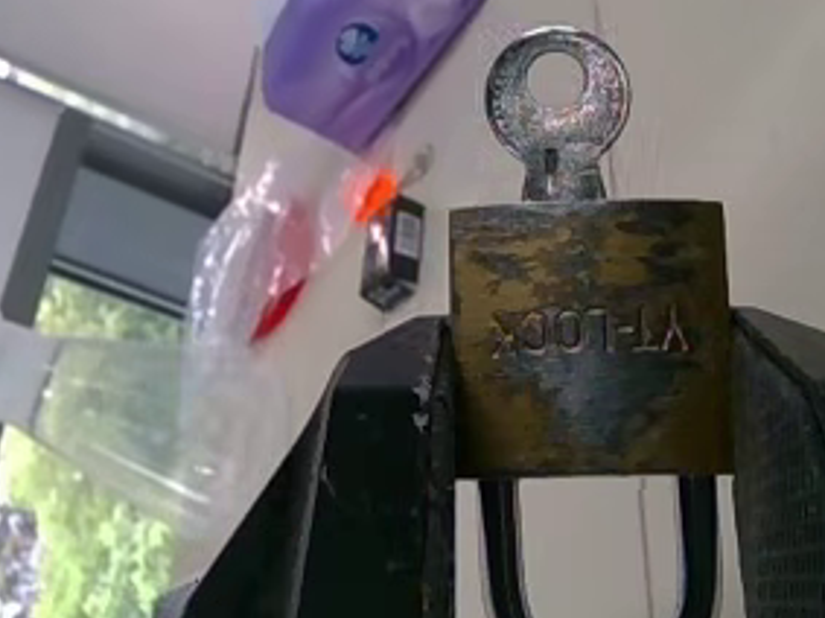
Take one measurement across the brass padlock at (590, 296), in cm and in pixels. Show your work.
Actual size ≈ 4.0 cm
Edge pixels: (586, 35), (593, 472)
Size in the image = √((593 - 586)² + (472 - 35)²) = 437 px
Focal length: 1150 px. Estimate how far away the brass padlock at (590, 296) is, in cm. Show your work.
Depth = focal length × actual size / size in the image = 1150 × 4.0 / 437 = 10.5 cm
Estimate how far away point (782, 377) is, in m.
0.081
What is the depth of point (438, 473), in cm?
8.0
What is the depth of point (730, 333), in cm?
9.5
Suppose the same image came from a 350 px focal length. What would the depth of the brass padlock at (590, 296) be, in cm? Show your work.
Depth = focal length × actual size / size in the image = 350 × 4.0 / 437 = 3.2 cm
